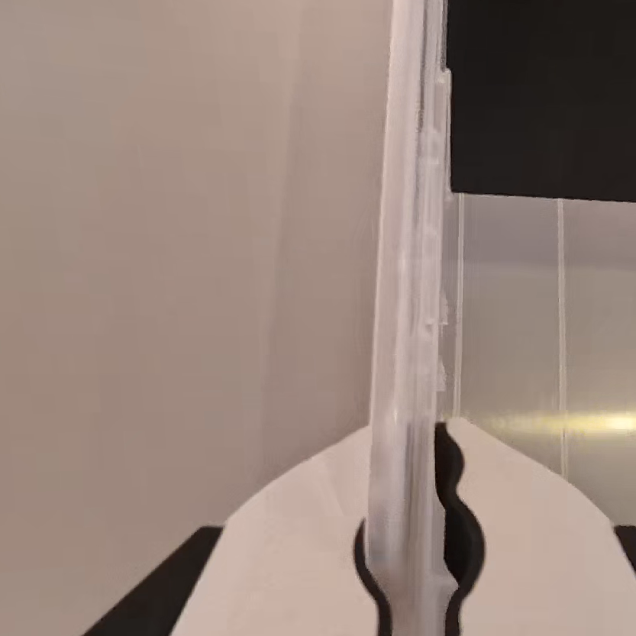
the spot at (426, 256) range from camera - 0.127 m
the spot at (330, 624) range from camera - 0.072 m
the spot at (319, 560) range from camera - 0.084 m
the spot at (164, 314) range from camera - 0.220 m
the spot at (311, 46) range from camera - 0.264 m
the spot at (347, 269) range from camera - 0.220 m
